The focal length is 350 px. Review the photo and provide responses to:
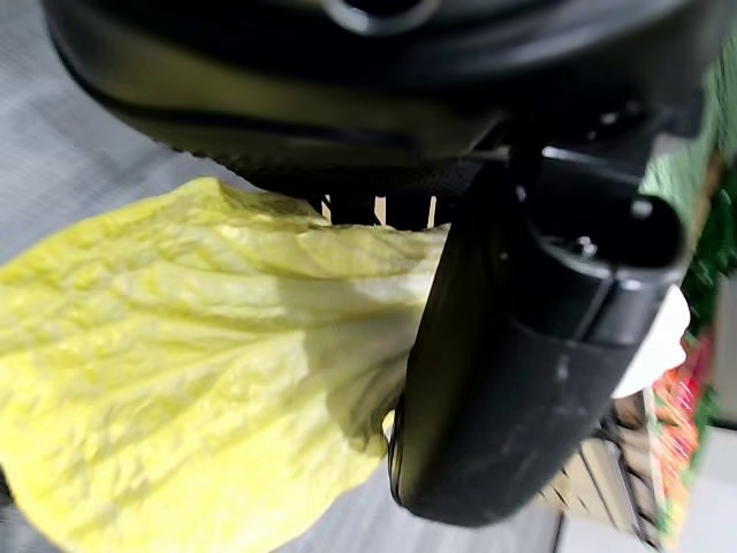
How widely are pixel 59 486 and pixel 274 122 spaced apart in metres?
0.101

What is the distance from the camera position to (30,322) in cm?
11.2

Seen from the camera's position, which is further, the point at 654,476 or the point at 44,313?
the point at 654,476

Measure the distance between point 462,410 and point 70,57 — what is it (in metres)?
0.080

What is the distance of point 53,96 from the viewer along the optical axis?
1.731 feet

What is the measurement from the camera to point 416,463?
3.03 inches

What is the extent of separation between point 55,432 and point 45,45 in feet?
2.400

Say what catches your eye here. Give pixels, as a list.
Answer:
- yellow leaves [197,369]

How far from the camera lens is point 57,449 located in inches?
3.46

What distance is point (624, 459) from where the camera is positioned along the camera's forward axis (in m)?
0.894

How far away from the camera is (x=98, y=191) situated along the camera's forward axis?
57.0 centimetres

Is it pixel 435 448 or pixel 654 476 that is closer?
pixel 435 448

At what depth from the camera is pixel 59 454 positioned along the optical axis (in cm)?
8.8

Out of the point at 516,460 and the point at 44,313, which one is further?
the point at 44,313

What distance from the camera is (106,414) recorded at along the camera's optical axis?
3.71 inches

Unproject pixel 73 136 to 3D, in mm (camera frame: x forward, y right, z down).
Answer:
(546, -488, -240)

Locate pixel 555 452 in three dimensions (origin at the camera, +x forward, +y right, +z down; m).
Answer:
(0.062, 0.030, 0.028)

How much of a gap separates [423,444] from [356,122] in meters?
0.062
